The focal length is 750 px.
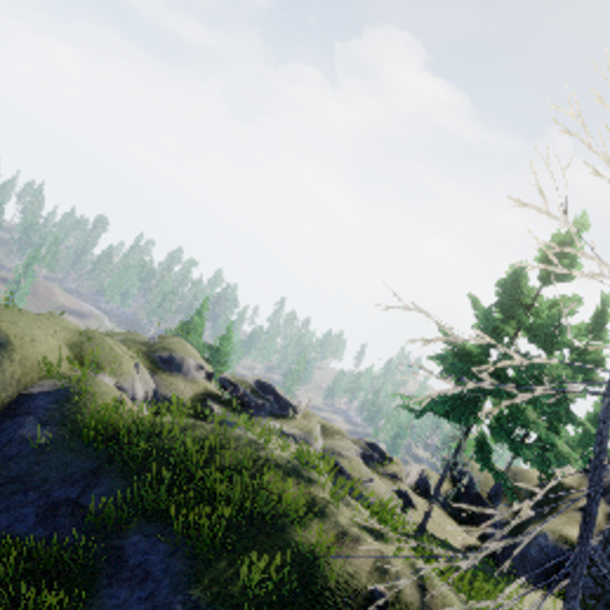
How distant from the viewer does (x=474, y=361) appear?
26.4m

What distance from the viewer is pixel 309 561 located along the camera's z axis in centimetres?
1203

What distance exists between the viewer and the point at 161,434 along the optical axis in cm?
1526

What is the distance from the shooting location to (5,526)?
42.4 feet

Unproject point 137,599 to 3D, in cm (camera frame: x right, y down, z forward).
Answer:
(-238, 406, 1095)

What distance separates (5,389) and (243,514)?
7557mm

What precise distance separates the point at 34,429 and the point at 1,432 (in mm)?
1021

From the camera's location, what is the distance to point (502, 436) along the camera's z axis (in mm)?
25865

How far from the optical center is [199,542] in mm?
11964

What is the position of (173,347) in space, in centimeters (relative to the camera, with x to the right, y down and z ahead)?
(-496, 144, 2802)

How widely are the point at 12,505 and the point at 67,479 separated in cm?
99

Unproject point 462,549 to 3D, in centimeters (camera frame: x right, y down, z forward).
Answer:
(595, 920, 3022)

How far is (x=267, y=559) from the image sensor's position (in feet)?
37.8

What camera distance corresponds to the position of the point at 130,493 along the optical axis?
13419 mm

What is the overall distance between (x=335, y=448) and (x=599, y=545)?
9.65 m

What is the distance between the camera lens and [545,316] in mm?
26302

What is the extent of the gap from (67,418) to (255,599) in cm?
671
